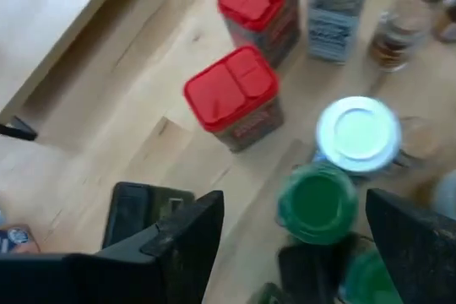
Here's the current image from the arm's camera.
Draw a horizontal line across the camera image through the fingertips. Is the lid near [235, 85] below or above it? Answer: In the camera image, the lid near [235, 85] is above the fingertips.
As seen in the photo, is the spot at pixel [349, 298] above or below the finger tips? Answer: In the photo, the spot at pixel [349, 298] is below the finger tips.
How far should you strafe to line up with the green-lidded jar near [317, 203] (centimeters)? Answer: It comes to 1.9 cm right.
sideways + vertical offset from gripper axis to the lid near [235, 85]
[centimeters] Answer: Jog 3.3 cm left and 3.5 cm up.
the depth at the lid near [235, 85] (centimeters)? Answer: Depth: 19.6 cm.
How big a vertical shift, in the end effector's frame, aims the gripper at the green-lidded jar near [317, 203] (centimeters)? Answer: Nudge it 2.3 cm down.
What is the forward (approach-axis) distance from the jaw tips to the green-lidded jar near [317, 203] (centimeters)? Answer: 3.8 cm more.
